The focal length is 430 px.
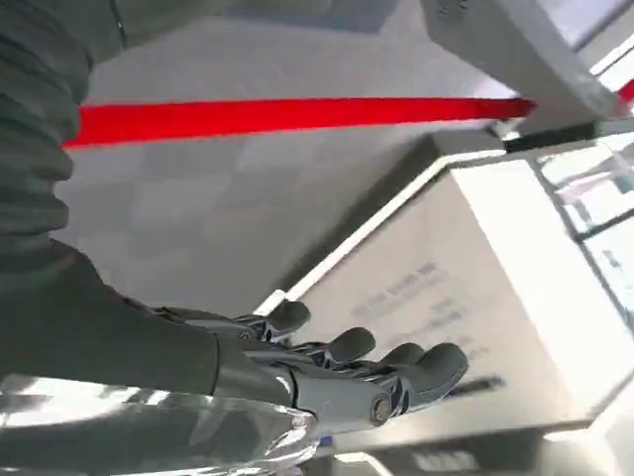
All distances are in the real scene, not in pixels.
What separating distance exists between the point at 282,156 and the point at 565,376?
2.307 metres

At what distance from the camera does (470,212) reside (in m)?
3.067

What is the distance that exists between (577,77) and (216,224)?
2501mm

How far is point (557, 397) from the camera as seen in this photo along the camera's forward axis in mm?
2743

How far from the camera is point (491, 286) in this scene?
118.13 inches

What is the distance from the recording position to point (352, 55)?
1974 mm

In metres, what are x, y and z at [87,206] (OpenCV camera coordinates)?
(-1.145, -0.157, 2.260)

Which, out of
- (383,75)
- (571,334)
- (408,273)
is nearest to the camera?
(383,75)

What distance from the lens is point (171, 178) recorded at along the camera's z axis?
2.321m

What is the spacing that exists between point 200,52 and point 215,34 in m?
0.093

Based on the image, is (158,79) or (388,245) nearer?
(158,79)

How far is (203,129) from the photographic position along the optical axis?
62.8cm

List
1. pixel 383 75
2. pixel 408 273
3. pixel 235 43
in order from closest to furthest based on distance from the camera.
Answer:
pixel 235 43 < pixel 383 75 < pixel 408 273

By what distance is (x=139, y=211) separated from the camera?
2.489m

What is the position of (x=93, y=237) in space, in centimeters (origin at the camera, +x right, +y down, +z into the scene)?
(-125.9, -0.2, 254.8)

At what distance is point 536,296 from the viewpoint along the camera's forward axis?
2908mm

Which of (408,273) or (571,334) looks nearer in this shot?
(571,334)

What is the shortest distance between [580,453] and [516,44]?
288.5 centimetres

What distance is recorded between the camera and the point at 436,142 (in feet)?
10.238

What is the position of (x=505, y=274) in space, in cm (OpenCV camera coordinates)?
(132.9, 25.4, 289.9)

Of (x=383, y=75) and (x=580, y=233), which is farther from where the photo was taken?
(x=580, y=233)

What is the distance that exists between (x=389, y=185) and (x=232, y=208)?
1.357m

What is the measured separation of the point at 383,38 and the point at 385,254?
2.130 metres
